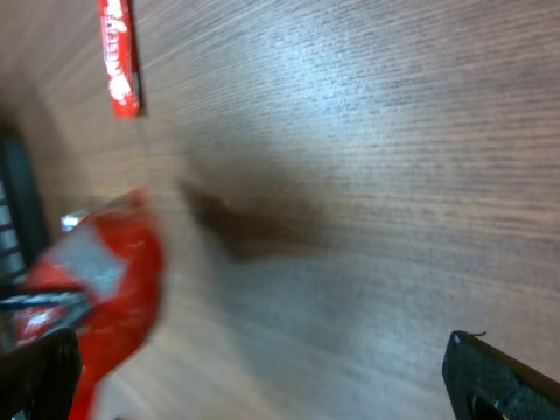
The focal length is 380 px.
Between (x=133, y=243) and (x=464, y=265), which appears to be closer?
(x=464, y=265)

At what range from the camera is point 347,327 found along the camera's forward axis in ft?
0.675

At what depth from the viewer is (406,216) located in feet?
0.548

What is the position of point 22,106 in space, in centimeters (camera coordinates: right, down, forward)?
(-34.9, -14.0, 49.2)

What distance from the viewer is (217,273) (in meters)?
0.275

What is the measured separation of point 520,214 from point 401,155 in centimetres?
4.8

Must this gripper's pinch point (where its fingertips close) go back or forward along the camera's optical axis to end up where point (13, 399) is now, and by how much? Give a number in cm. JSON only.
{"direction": "back", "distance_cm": 2.6}

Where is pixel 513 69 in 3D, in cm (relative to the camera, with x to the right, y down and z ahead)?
(7.8, -4.7, 12.8)

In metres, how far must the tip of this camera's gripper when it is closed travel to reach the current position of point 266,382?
0.195

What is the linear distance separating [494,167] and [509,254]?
3.3 cm

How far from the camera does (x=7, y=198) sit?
0.518 meters

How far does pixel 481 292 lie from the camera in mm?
154

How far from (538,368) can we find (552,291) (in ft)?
0.107

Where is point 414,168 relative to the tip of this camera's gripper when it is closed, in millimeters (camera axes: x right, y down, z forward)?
(60, -52, 65)

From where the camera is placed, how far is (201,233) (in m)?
0.277

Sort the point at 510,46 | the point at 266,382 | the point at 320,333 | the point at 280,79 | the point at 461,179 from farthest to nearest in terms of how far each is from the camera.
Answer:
the point at 266,382
the point at 320,333
the point at 280,79
the point at 461,179
the point at 510,46

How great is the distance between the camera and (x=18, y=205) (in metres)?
0.530

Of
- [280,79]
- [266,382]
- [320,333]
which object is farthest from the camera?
[266,382]

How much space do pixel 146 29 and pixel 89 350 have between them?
0.212 meters

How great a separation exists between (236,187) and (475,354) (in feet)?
0.575

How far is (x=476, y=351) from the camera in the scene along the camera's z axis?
0.083 meters

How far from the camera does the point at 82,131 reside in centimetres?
37.7

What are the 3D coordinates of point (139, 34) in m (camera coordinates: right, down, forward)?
(-0.102, -0.127, 0.267)

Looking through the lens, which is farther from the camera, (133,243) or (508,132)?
(133,243)

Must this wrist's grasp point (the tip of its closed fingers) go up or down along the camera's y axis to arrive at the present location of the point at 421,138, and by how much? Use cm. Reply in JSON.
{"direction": "up", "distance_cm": 6.3}

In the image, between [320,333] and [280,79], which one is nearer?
[280,79]

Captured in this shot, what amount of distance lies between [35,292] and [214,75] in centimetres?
16.0
